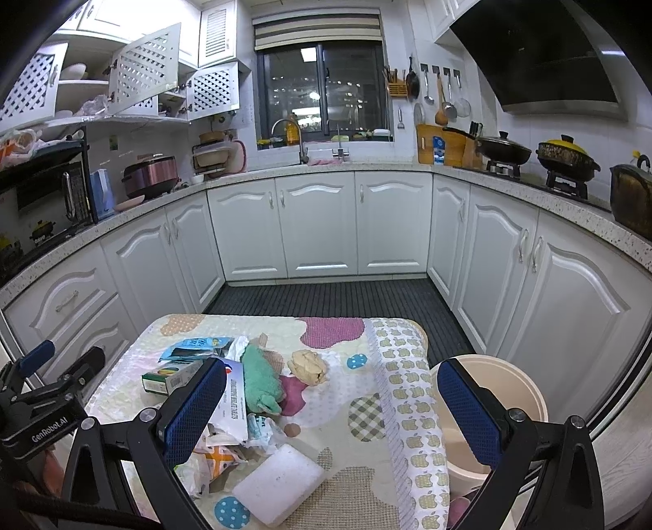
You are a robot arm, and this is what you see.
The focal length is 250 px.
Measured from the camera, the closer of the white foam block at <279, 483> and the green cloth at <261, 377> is the white foam block.
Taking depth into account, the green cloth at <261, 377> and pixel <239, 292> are fifty-six inches apart.
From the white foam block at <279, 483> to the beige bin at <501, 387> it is eighteen inches.
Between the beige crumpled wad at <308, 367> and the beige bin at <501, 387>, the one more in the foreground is the beige crumpled wad.
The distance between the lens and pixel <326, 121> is sixty-eight inches.
